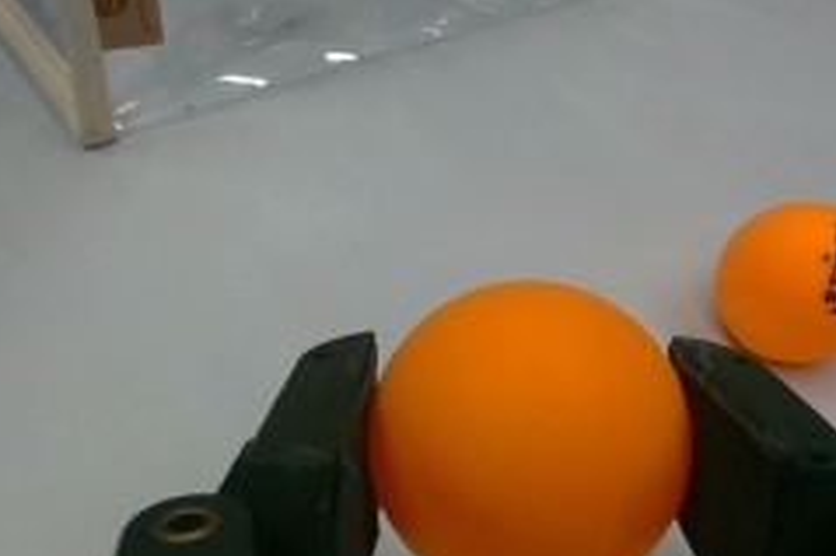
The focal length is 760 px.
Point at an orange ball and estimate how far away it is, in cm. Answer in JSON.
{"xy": [802, 260], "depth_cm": 17.3}
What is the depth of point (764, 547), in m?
0.07
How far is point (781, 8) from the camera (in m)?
0.32
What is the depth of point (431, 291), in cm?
20.2
